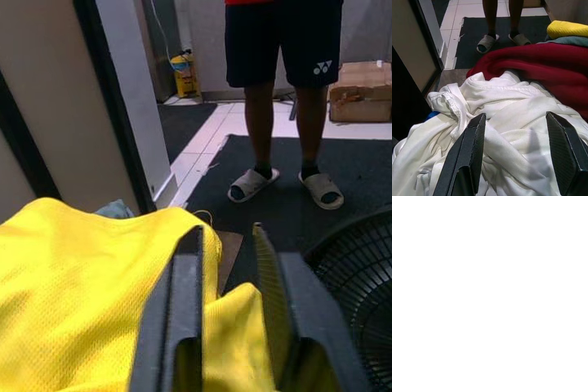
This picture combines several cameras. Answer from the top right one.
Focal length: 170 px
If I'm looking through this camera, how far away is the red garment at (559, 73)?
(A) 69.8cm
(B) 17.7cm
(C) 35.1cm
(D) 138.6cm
B
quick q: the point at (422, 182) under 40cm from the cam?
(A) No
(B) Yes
B
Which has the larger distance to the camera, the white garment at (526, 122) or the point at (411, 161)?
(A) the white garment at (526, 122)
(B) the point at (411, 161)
B
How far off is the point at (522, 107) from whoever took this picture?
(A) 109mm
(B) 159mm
B
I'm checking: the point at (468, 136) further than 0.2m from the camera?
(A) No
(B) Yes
A
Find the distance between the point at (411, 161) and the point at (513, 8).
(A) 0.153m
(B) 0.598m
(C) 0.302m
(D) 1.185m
D
